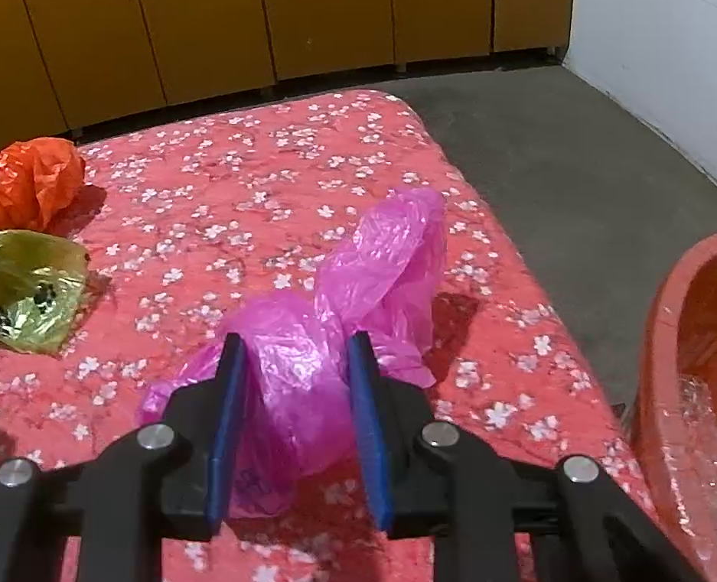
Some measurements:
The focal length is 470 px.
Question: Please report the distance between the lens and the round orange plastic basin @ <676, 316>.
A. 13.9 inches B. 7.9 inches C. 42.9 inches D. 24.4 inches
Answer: B. 7.9 inches

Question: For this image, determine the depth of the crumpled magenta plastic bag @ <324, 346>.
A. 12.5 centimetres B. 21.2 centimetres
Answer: A. 12.5 centimetres

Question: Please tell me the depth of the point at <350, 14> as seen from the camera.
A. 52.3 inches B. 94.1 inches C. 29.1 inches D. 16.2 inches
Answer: A. 52.3 inches

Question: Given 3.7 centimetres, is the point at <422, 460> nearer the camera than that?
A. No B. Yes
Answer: A. No

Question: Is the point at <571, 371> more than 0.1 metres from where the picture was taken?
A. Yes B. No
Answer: A. Yes

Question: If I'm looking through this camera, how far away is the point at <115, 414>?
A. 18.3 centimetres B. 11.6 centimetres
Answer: A. 18.3 centimetres

